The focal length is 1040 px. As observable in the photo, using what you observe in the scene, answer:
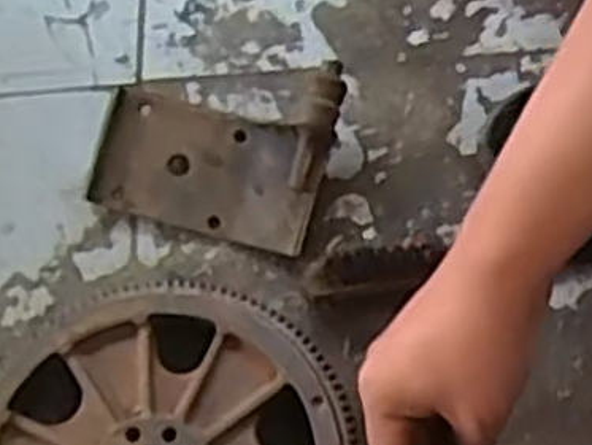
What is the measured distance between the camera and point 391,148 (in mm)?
897

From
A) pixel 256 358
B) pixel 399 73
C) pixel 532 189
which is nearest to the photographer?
pixel 532 189

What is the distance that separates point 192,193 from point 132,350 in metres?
0.145

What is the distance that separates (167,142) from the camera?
0.901 m

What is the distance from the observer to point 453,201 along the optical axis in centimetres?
86.9

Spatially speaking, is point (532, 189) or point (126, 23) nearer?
point (532, 189)

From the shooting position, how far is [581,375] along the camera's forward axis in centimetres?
80.3

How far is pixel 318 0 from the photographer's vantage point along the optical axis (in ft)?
3.145

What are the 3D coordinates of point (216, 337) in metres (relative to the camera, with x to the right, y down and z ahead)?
(-0.061, 0.089, 0.816)

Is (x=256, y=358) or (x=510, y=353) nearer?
(x=510, y=353)

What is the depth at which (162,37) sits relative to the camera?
3.174ft

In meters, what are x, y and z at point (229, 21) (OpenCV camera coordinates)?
(-0.057, -0.176, 0.964)

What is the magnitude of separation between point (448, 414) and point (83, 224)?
0.497 metres

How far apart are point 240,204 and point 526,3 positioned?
0.999 ft

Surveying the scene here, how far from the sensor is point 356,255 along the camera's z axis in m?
0.830

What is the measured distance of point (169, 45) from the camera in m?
0.964

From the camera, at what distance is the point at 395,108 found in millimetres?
909

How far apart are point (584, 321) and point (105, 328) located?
37.9 centimetres

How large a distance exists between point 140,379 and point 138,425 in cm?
3.7

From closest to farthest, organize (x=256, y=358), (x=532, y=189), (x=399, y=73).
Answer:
(x=532, y=189) < (x=256, y=358) < (x=399, y=73)

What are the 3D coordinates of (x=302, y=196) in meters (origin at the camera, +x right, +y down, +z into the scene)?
(0.006, -0.021, 0.860)

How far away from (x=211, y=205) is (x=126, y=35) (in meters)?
0.192
